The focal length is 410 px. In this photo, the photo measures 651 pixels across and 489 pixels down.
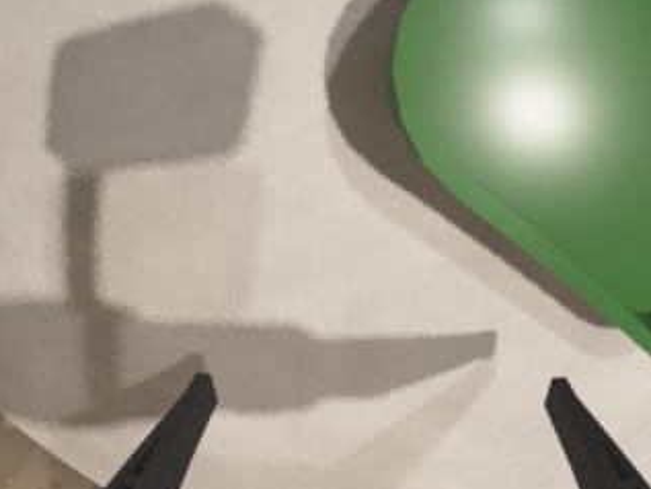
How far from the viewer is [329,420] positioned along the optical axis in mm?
165

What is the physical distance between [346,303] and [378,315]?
1.3 cm

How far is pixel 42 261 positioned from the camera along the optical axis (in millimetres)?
151

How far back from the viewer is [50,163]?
13.6 centimetres

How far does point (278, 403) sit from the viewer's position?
164mm

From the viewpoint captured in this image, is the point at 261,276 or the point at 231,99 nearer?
the point at 231,99

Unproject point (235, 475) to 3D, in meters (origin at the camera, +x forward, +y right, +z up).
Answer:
(0.185, -0.050, -0.115)

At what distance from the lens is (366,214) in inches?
5.24

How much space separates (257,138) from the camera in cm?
12.8

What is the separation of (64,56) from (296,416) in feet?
0.557

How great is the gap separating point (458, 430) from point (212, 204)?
0.138 m

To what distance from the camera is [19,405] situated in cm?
18.8

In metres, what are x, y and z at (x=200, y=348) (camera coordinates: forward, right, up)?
(0.158, -0.051, -0.040)

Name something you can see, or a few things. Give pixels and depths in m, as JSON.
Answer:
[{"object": "tray", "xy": [647, 97], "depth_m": 0.105}]

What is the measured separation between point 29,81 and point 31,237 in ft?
0.208

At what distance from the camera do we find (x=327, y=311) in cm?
14.7
